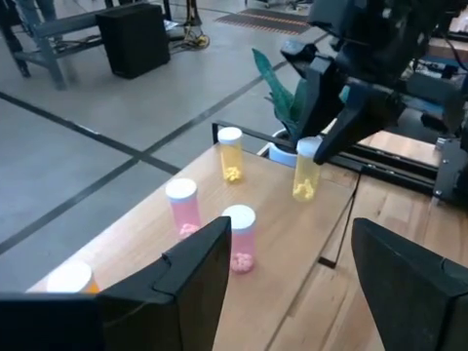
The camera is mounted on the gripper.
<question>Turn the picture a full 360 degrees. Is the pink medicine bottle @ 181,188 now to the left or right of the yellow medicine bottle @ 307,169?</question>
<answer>left</answer>
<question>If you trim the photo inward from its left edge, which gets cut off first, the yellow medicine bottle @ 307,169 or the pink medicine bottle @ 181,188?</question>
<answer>the pink medicine bottle</answer>
